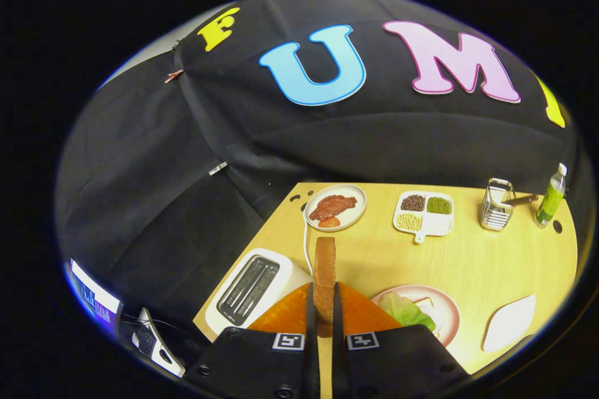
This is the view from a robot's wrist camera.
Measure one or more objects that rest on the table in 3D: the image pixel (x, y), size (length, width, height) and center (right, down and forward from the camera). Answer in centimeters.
- white divided tray: [433, 224]; [18.1, 12.0, 1.9]; [31.2, 5.8, 38.9] cm

